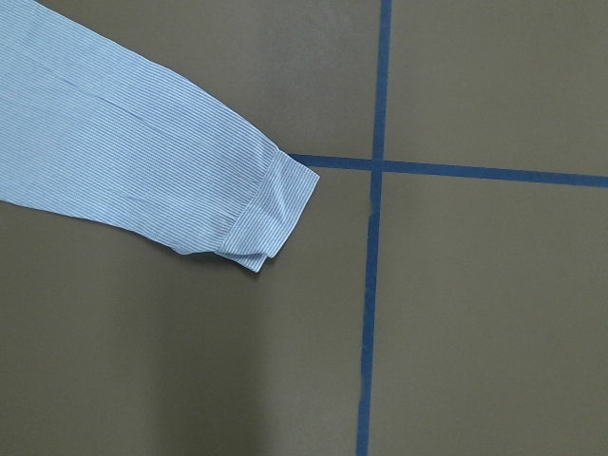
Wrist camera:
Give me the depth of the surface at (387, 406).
It's about 37.0 centimetres away.
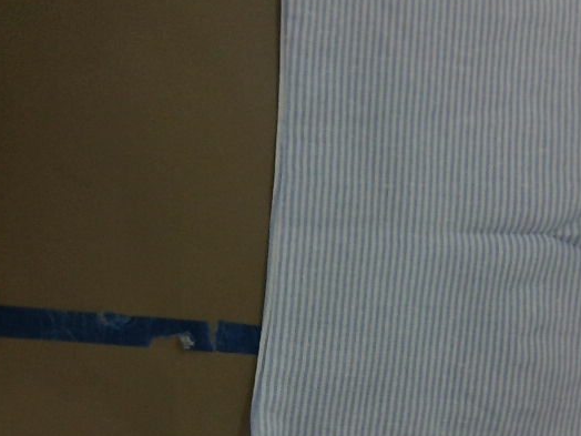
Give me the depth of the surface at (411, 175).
It's about 18.0 centimetres away.
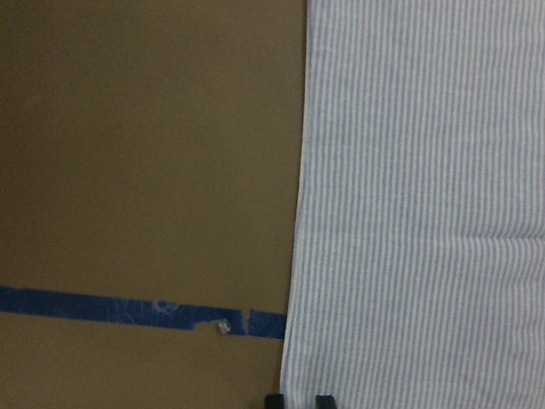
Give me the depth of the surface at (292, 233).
It's about 15.8 centimetres away.
